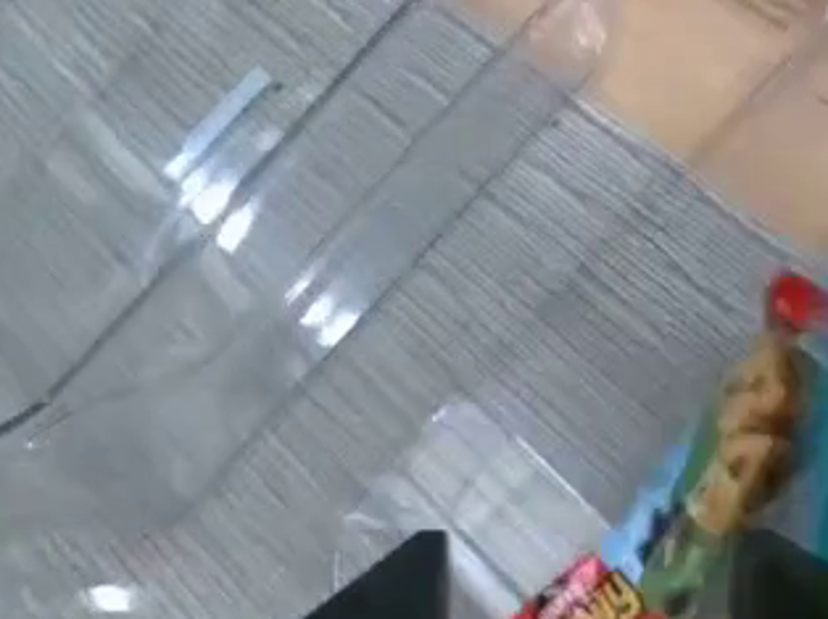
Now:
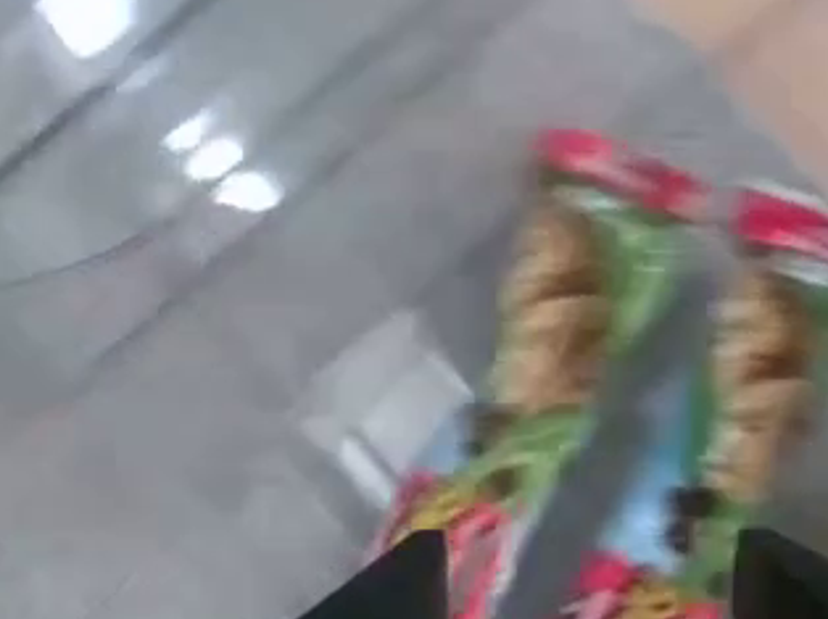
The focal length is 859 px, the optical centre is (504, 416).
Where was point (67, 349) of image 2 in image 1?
[170, 450]
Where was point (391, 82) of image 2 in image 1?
[424, 211]
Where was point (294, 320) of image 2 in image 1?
[350, 411]
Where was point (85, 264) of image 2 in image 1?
[186, 380]
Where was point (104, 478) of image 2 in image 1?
[198, 556]
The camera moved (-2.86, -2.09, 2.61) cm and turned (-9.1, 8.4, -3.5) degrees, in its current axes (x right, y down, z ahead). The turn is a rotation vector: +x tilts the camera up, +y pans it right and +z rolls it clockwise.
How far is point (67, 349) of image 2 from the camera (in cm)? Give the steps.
In image 1: (170, 450)
Lens distortion: small
With the camera's turn undone = (170, 450) rotated by (9.1, -8.4, 3.5) degrees = (14, 284)
Shift in y = 284 − 349 = -65 px
Pixels from centre = 284 − 416 = -132 px
Depth = (focal length × move down − pixels from centre × move ahead) ÷ shift = (859 × (-2.09) − (-132) × 2.61) ÷ (-65) = (-1795.31 − (-344.52)) ÷ (-65) = -1450.79 ÷ (-65) = 22.3 cm
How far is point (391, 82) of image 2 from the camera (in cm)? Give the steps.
In image 1: (424, 211)
Lens distortion: small
With the camera's turn undone = (424, 211) rotated by (9.1, -8.4, 3.5) degrees = (304, 43)
Shift in x = 304 − 391 = -87 px
Pixels from centre = 304 − 504 = -200 px
Depth = (focal length × move right − pixels from centre × move ahead) ÷ shift = (859 × (-2.86) − (-200) × 2.61) ÷ (-87) = (-2456.74 − (-522)) ÷ (-87) = -1934.74 ÷ (-87) = 22.2 cm
